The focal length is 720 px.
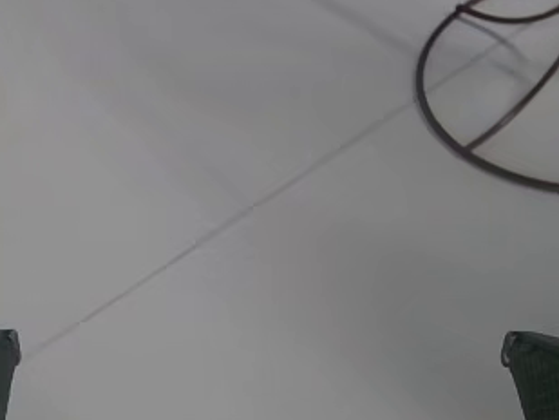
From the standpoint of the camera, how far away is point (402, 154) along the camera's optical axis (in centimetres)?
34.6

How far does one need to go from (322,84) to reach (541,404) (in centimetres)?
31.1

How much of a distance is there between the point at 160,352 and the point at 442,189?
14.2 centimetres

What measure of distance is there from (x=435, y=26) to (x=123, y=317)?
0.228 meters

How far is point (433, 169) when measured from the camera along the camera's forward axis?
0.335 m

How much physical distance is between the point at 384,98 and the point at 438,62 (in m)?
0.035

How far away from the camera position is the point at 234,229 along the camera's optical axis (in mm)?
336

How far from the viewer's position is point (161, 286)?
0.321 m

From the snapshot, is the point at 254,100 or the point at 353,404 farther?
the point at 254,100

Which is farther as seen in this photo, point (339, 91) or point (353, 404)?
point (339, 91)

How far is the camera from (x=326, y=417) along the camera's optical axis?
26.0cm

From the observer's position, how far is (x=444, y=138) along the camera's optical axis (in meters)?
0.346

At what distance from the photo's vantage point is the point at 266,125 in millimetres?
379

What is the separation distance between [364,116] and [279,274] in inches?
3.95

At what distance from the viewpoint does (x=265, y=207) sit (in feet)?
1.121

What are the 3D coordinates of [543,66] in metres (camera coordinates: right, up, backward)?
(0.124, 0.067, -0.365)

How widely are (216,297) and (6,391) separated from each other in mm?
219

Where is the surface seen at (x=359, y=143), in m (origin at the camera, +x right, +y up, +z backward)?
(0.037, 0.031, -0.356)

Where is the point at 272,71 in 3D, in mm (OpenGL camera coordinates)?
(-5, 75, -408)

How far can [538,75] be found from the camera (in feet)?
1.187
